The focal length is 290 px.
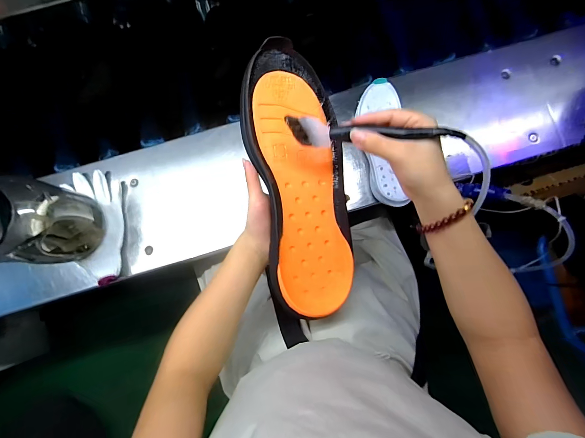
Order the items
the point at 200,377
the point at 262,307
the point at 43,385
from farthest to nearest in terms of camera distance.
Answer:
the point at 43,385 → the point at 262,307 → the point at 200,377

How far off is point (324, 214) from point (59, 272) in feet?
1.690

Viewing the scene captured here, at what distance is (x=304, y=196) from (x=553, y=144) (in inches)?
21.14

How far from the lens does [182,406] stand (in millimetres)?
283

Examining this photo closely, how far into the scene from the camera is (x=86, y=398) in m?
1.221

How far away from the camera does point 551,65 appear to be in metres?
0.583

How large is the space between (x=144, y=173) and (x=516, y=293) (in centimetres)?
61.1

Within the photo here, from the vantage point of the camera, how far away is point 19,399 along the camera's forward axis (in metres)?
1.121

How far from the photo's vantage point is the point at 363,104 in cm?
56.0

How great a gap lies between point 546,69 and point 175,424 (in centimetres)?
83.8

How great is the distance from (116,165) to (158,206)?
108 millimetres

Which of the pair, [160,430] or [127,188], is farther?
[127,188]

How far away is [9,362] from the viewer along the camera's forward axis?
0.881 meters

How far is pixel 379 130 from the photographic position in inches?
11.53

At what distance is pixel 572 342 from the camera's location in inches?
29.40

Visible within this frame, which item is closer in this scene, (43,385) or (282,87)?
(282,87)

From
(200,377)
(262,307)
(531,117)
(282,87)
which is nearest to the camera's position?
(200,377)

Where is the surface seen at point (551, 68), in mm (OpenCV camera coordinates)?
(511, -298, 581)

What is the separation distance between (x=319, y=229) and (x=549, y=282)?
2.375 ft

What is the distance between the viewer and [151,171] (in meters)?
0.578

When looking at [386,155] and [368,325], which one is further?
[368,325]

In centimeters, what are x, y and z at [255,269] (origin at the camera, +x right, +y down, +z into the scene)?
(-4.8, 6.6, 38.3)

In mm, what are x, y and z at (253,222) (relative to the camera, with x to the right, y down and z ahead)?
(-50, 4, 371)
